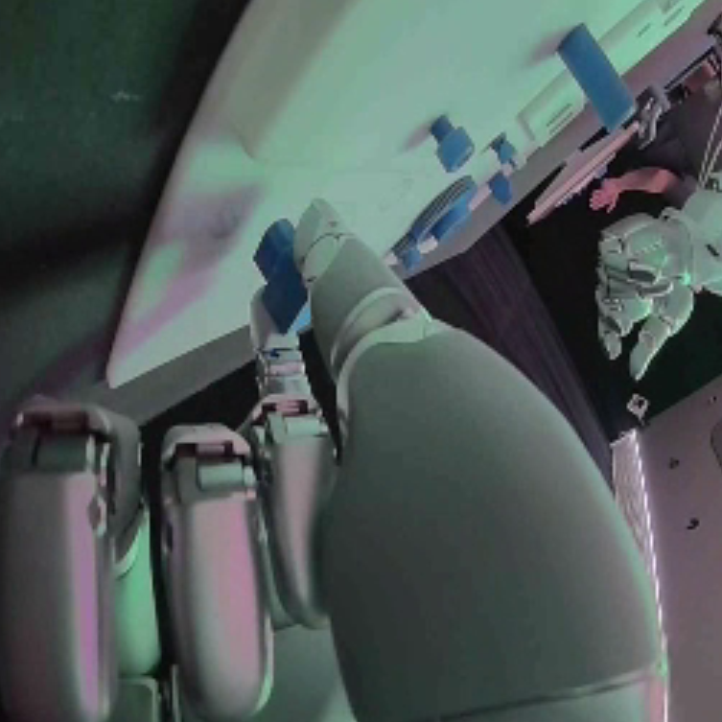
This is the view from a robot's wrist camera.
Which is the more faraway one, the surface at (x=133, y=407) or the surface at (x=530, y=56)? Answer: surface at (x=133, y=407)
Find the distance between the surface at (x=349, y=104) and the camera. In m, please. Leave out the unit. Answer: 0.085
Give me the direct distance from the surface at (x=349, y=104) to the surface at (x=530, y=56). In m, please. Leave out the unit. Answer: 0.088
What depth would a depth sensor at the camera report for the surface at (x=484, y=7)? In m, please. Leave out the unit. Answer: 0.080
